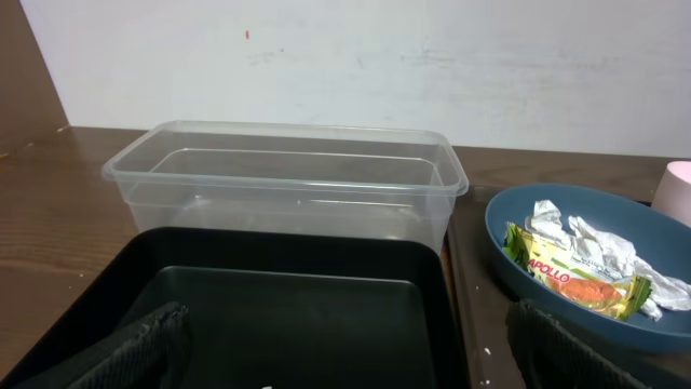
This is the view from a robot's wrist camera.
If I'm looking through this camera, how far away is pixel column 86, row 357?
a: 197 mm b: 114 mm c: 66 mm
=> c
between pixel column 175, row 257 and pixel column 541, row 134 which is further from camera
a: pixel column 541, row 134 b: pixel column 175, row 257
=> a
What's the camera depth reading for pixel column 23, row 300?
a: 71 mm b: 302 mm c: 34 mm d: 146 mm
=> b
